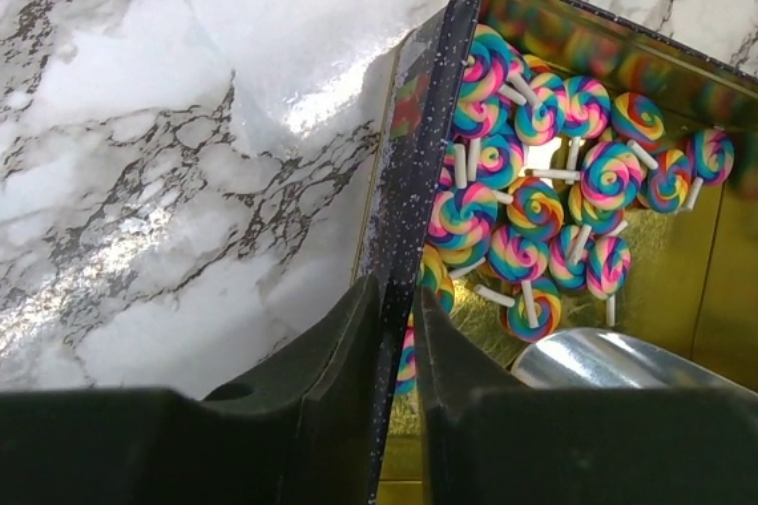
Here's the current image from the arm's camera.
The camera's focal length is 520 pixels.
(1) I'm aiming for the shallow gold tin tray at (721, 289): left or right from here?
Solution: right
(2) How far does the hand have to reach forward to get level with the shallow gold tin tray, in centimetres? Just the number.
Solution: 5.0
